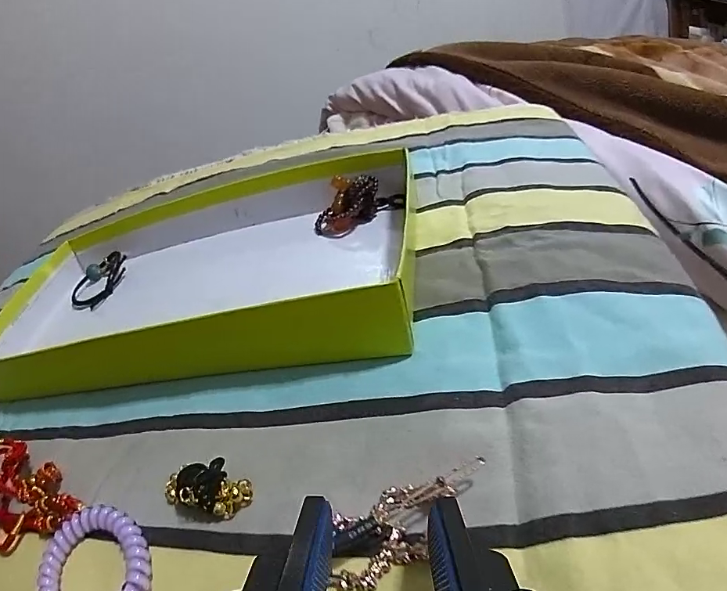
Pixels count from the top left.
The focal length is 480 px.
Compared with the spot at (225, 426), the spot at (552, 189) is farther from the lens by 90 mm.
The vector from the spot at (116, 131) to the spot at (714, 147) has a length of 1324 mm.
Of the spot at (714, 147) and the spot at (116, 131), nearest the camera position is the spot at (714, 147).
